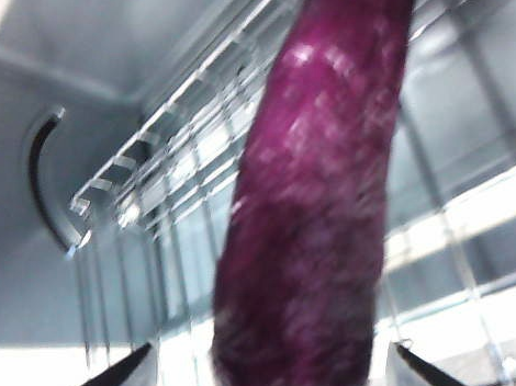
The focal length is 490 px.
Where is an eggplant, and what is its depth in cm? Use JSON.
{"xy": [316, 234], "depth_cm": 11.1}
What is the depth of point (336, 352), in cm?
11.0
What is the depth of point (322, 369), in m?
0.108
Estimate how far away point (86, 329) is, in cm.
26.7
